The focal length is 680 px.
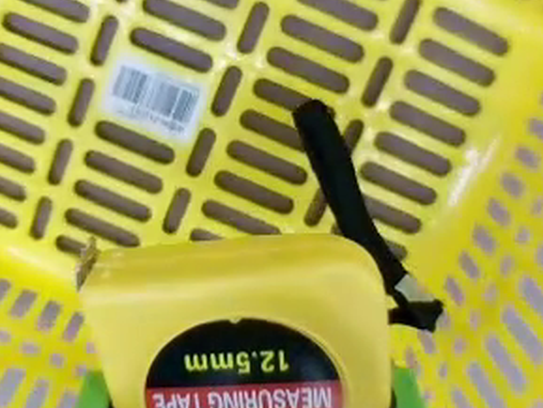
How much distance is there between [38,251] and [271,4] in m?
0.147

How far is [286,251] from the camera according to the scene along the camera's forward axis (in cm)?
11.7

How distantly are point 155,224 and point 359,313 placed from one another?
18.3 centimetres

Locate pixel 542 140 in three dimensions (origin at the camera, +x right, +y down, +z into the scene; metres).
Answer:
(0.106, -0.025, 0.254)

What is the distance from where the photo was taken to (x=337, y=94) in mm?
268

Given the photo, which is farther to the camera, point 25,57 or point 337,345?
point 25,57

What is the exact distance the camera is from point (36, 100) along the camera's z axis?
0.273 m

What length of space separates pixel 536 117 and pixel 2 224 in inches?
9.12

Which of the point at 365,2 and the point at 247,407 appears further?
the point at 365,2

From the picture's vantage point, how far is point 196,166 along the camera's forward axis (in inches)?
11.04

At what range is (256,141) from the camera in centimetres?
27.6

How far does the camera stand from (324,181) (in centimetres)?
26.5

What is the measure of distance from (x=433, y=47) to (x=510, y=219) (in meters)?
0.073

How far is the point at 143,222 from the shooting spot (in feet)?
0.945

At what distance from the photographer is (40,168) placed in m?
0.283

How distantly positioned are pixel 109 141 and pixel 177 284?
6.92 inches

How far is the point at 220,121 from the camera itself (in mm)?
273

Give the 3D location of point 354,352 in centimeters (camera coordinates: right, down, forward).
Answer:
(1.5, 2.6, 11.9)

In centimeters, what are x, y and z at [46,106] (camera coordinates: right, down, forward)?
(-9.4, -4.1, 27.4)

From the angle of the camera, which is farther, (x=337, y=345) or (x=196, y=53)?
(x=196, y=53)
